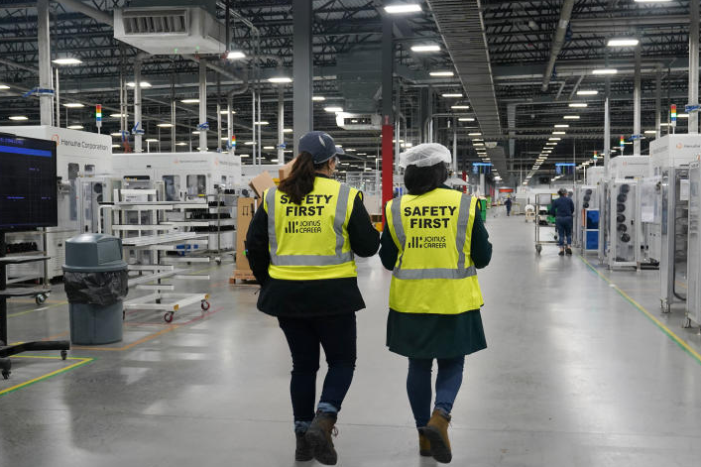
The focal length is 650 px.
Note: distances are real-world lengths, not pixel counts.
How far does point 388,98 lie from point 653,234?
783 centimetres

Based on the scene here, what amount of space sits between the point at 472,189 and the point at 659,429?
125ft

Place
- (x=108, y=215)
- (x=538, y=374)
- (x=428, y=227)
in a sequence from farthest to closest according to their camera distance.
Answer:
(x=108, y=215)
(x=538, y=374)
(x=428, y=227)

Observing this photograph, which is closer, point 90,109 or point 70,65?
point 70,65

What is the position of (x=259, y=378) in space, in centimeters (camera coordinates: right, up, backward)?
(-70, -112, -508)

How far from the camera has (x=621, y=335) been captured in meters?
6.44

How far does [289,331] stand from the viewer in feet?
10.6

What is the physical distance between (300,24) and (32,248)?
5468mm

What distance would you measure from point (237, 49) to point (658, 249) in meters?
14.3

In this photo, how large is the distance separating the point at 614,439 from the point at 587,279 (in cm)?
784

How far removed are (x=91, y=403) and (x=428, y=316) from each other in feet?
8.71

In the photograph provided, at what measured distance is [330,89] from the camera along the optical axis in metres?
30.2

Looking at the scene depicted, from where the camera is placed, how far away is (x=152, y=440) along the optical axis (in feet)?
12.4

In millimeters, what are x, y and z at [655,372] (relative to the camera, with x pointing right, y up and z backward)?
(2442, -1111, -5030)

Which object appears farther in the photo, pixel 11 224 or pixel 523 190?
pixel 523 190

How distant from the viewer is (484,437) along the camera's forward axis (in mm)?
3697

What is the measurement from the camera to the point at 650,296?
890 cm

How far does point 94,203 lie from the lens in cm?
1158

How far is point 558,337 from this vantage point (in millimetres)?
6428

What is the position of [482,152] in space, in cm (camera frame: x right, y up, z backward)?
(871, 536, -4244)

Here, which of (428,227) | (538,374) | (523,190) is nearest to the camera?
(428,227)

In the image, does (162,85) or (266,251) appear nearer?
(266,251)

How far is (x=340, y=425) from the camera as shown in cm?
395
